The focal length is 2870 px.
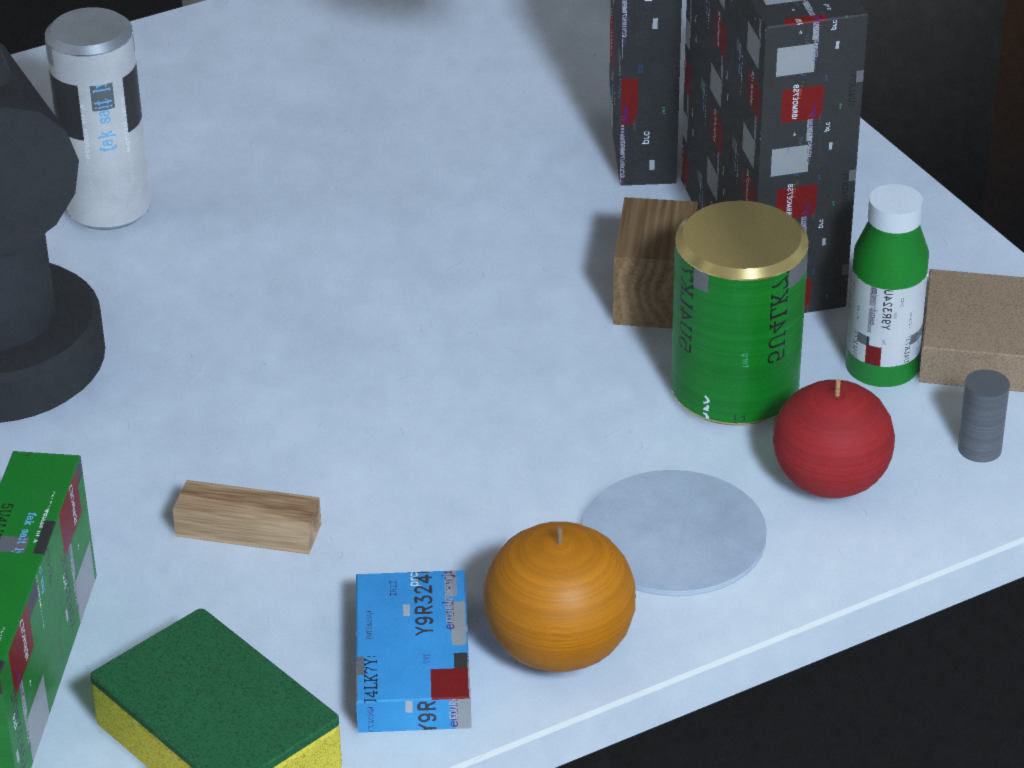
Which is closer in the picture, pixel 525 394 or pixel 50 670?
pixel 50 670

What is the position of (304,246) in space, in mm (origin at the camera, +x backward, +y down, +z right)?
(-1778, -85, -129)

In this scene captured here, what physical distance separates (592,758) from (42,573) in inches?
54.52

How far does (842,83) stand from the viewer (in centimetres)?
162.1

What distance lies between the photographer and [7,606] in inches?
54.88

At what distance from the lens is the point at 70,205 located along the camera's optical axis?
179.1cm

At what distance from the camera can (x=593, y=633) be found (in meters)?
1.436

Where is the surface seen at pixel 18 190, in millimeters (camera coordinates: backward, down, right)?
(-1565, -106, -270)

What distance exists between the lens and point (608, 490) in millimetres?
1583

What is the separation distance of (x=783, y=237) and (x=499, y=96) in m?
0.377

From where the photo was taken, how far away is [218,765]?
1376 millimetres

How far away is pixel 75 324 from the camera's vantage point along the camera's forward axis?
1658mm

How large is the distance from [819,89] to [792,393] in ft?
0.568

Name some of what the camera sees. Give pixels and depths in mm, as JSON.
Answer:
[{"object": "block", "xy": [647, 261], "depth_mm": 1679}, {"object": "box", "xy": [779, 119], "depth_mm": 1626}]

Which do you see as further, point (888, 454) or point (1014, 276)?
point (1014, 276)

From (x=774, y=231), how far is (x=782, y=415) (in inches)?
4.16

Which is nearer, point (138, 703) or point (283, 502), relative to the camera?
point (138, 703)

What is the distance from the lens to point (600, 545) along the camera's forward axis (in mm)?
1451
